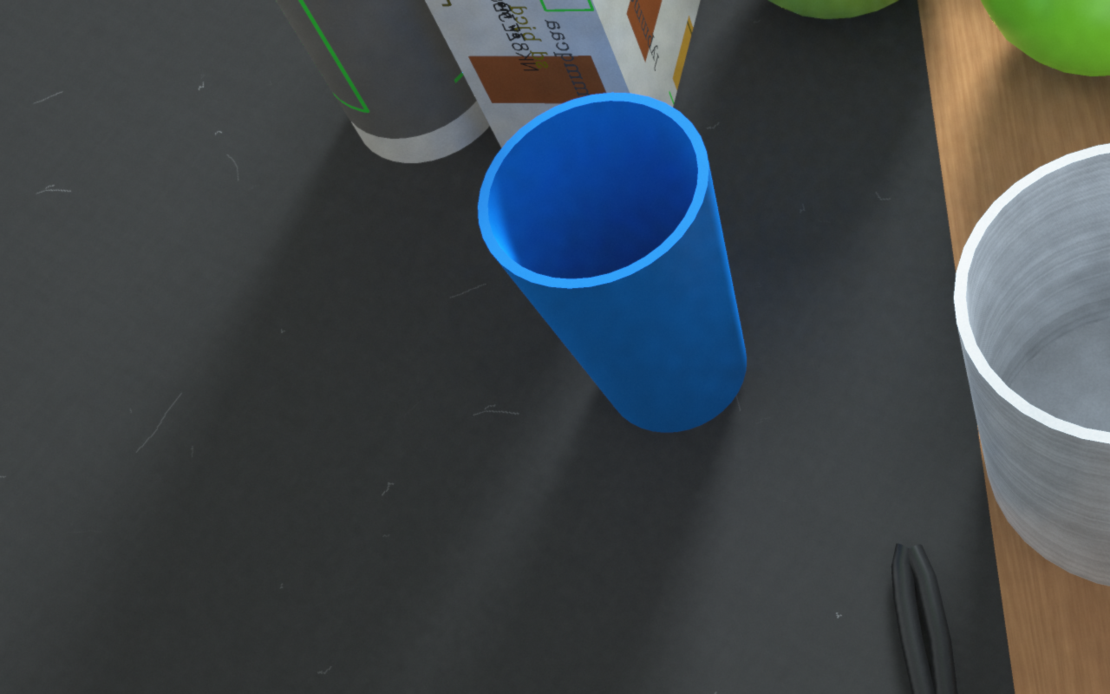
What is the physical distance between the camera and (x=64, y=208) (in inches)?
27.65

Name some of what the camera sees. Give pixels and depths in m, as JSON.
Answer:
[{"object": "cup", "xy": [605, 219], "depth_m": 0.551}]

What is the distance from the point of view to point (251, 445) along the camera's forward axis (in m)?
0.614

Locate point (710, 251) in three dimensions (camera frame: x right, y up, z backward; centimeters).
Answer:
(4.4, 2.7, -50.2)

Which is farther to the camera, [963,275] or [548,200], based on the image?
[548,200]

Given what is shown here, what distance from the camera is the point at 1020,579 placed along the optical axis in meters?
0.509

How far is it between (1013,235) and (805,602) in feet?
0.406

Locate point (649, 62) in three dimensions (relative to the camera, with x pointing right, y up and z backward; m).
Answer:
(0.033, 0.097, -0.611)

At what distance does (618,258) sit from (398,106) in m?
0.116

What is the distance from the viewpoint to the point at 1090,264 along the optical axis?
1.685 ft

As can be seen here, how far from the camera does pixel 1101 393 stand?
52.7cm

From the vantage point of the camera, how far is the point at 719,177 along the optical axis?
616 millimetres

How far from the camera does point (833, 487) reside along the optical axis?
0.541m

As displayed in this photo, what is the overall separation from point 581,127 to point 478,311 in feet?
0.371

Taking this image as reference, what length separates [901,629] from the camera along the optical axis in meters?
0.506

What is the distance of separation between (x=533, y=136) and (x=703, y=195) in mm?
60

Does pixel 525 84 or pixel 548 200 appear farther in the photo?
pixel 525 84
